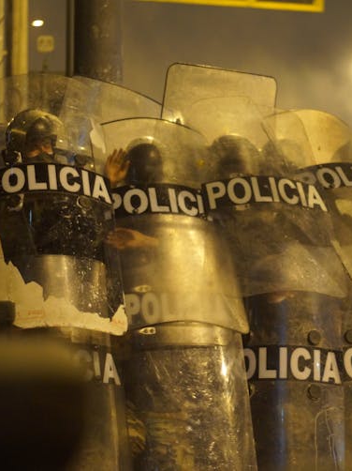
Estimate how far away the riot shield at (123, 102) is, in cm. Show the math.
Edge pixels: (74, 76), (160, 116)
True size: about 38.3 cm
Apparent size = sqrt((160 - 74)^2 + (116 - 76)^2) = 95 px
Focal length: about 1050 px
Depth = focal length * true size / apparent size = 1050 * 38.3 / 95 = 423.3 cm
